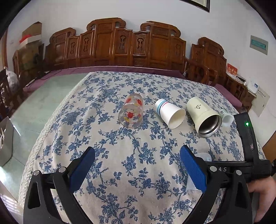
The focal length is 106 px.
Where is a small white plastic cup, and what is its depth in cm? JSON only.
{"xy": [226, 117], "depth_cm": 32.0}
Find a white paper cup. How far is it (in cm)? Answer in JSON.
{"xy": [170, 113], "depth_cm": 27.8}
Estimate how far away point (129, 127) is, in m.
0.298
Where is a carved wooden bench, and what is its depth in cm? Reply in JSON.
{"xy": [120, 46], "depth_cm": 107.9}
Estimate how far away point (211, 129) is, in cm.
28.9
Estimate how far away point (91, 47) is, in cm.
105.2
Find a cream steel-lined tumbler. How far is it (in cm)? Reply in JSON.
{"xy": [204, 117], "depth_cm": 25.0}
